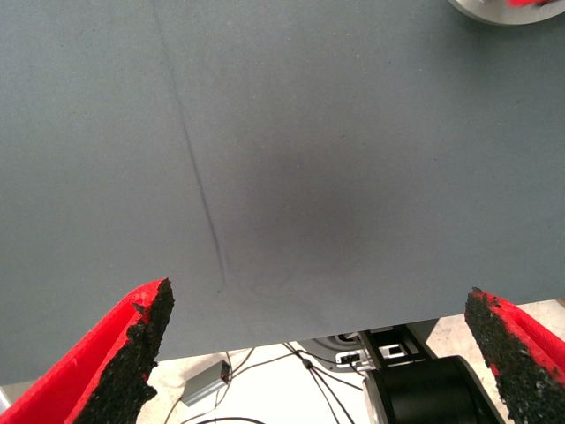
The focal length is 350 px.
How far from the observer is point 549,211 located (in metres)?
0.28

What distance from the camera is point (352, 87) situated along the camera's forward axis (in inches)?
9.38

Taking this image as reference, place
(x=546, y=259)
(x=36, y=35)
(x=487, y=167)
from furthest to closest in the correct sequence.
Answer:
(x=546, y=259) → (x=487, y=167) → (x=36, y=35)

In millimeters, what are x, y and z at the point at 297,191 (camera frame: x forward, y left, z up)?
(263, -7, 19)

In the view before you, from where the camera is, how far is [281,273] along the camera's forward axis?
290 millimetres

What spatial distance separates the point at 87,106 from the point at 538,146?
33.1 centimetres

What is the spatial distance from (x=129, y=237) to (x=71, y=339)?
0.392 ft

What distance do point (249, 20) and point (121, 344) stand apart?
21.3 centimetres

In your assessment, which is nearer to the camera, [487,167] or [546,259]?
[487,167]

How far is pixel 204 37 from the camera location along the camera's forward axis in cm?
22.1

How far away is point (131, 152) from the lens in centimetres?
24.4

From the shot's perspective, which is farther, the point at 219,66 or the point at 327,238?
the point at 327,238

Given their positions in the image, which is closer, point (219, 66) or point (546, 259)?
point (219, 66)

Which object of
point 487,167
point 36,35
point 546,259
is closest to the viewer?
point 36,35

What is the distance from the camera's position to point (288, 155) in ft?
0.83

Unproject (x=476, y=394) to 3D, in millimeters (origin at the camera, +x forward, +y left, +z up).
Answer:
(544, -300, -284)

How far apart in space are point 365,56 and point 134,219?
205mm

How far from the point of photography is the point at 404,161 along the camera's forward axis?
0.853 feet

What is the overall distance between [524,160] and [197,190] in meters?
0.25

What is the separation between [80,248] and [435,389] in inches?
21.91

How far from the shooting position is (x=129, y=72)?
0.23 metres

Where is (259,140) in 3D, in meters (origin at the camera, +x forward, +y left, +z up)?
(0.247, 0.021, 0.055)

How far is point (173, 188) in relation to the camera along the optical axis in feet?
0.84
